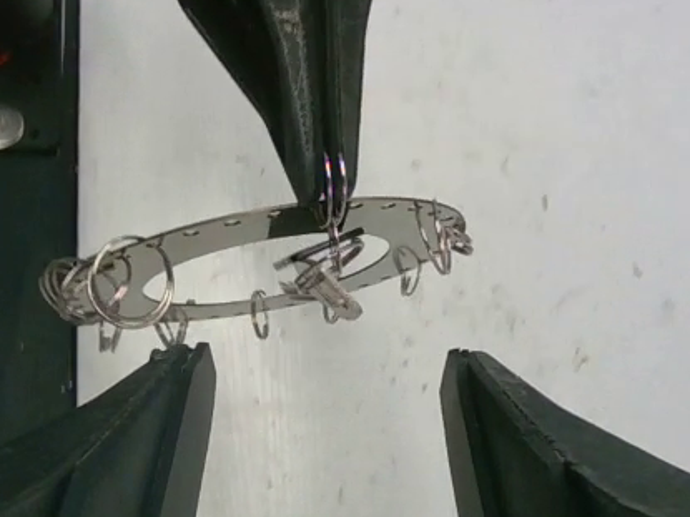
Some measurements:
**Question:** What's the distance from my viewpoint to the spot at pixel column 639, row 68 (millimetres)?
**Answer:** 650

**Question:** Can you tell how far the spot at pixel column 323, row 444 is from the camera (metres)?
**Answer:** 0.457

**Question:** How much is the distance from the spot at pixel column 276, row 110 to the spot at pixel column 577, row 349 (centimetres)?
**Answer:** 41.4

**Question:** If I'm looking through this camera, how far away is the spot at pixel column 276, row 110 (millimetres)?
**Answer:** 185

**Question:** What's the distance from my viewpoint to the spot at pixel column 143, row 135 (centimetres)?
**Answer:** 48.8

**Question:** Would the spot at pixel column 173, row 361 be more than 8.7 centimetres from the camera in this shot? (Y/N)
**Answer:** Y

